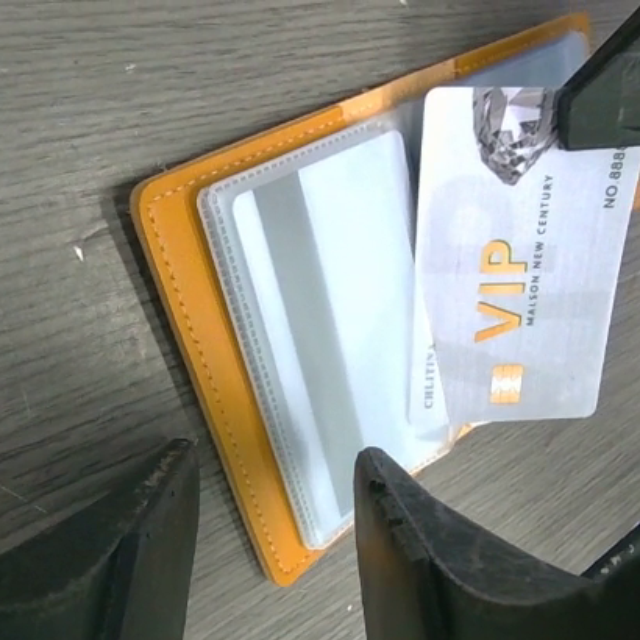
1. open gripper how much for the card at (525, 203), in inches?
2.1 inches.
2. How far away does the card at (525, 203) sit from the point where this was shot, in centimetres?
16.7 centimetres.
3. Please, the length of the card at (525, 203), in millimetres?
86 millimetres.
